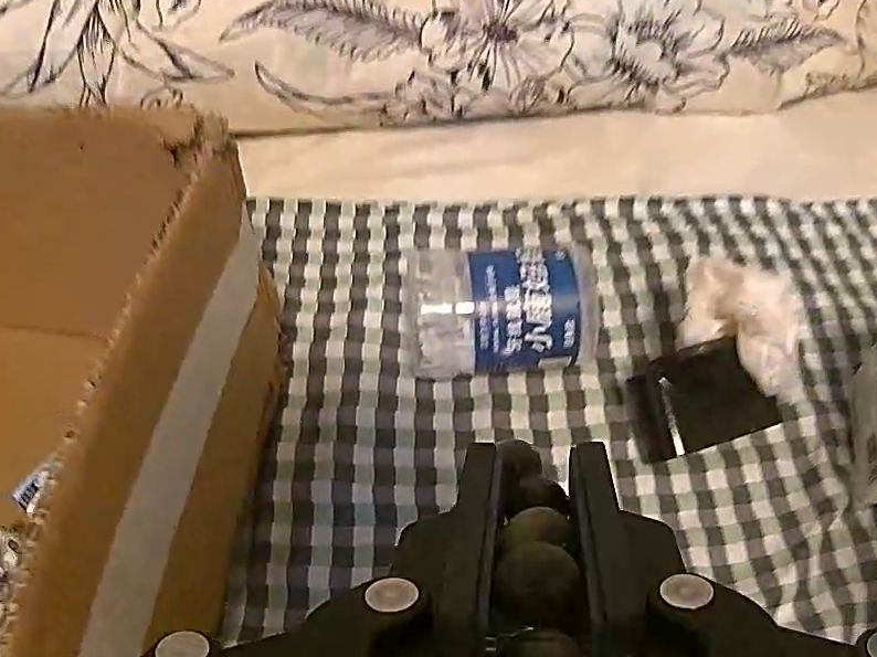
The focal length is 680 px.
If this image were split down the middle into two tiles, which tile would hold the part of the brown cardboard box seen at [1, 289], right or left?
left

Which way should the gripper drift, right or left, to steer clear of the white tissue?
left

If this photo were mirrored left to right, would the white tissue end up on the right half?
no

